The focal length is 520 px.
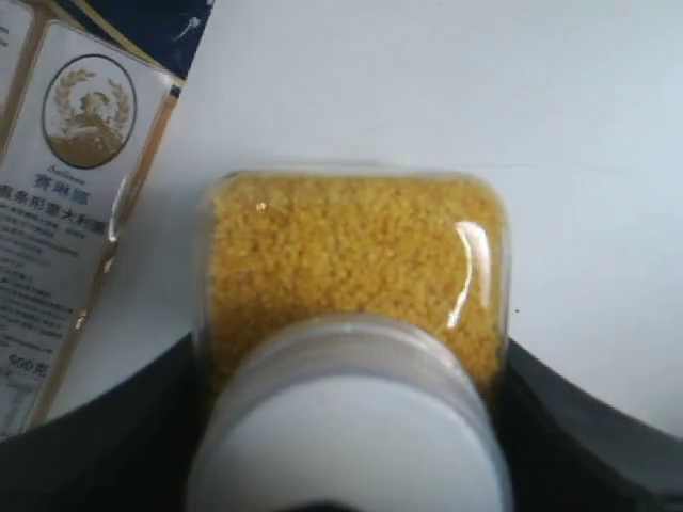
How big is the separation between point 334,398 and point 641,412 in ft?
0.611

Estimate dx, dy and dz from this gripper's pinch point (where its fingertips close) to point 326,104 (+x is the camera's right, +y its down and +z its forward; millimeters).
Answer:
(-7, -82, 75)

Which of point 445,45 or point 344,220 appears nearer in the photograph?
point 344,220

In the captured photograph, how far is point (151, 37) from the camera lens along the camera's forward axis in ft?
0.618

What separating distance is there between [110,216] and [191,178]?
0.033 m

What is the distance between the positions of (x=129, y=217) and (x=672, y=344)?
21.3 centimetres

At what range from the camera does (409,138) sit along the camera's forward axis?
0.640 ft

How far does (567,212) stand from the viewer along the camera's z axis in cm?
19.6

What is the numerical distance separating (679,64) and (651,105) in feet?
0.051

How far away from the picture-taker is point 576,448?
0.228 ft

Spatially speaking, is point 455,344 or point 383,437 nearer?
point 383,437

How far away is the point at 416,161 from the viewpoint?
196 millimetres

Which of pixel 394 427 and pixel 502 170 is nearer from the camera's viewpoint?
pixel 394 427

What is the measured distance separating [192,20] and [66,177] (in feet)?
0.243

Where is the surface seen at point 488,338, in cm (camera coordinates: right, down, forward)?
(2.8, 2.0, 9.9)

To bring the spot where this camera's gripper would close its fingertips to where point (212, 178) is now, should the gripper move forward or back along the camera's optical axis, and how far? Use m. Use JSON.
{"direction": "forward", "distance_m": 0.084}

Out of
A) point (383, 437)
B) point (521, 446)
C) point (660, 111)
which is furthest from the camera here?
point (660, 111)

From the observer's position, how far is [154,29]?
188mm

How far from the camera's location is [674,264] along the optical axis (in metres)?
0.195

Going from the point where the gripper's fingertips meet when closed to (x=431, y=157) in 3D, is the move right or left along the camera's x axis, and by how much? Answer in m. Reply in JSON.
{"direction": "right", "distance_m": 0.032}

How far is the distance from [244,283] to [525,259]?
0.441ft

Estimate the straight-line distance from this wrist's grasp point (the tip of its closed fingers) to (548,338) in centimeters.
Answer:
11.4

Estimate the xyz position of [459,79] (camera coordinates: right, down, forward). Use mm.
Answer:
(43, -56, 190)

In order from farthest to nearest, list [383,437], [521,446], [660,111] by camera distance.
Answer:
[660,111]
[521,446]
[383,437]

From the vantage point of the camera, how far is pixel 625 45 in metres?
0.183

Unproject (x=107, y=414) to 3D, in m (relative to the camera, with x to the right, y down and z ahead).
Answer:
(-0.034, 0.027, 0.078)

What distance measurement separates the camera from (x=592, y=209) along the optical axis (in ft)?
0.638
